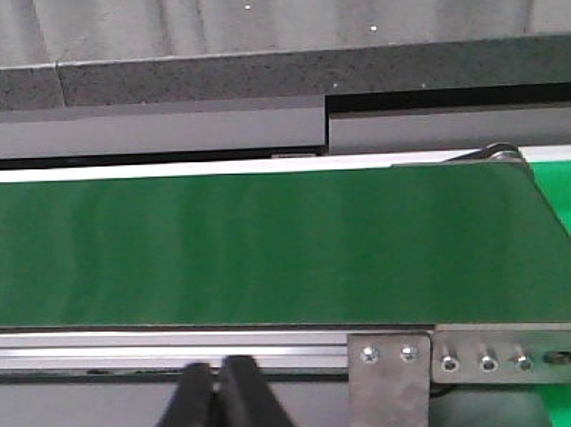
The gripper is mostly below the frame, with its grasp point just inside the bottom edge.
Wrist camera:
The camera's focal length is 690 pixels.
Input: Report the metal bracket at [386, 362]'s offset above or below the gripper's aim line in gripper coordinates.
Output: 8 cm down
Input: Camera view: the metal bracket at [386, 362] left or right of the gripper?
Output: right
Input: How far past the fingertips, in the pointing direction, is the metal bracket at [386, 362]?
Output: 15 cm
